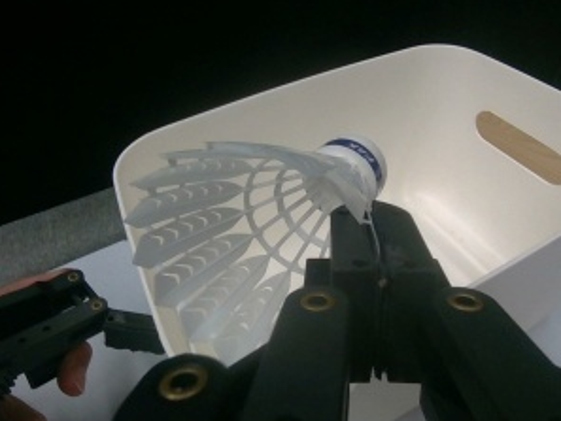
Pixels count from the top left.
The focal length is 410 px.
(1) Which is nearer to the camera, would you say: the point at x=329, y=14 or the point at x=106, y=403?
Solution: point at x=106, y=403
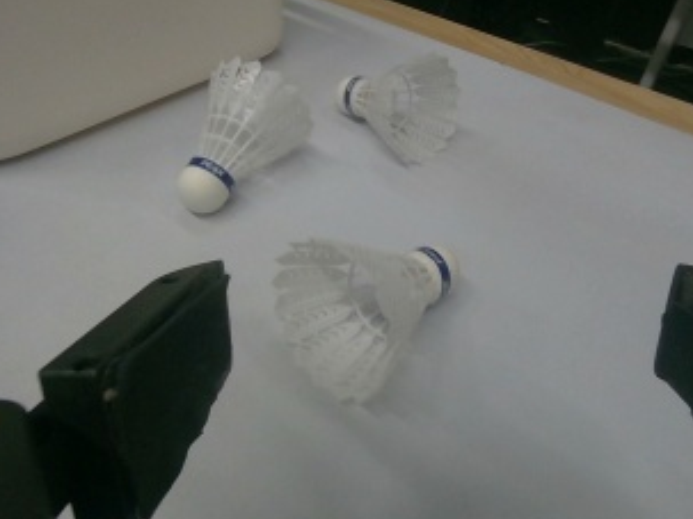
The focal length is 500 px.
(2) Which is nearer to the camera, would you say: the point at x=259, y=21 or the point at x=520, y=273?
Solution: point at x=520, y=273
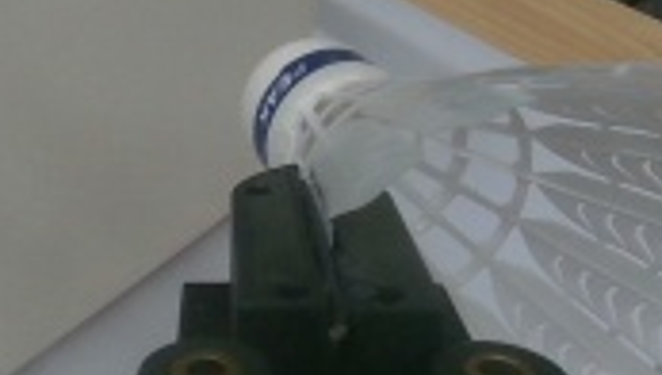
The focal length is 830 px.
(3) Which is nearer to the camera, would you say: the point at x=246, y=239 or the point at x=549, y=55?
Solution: point at x=246, y=239
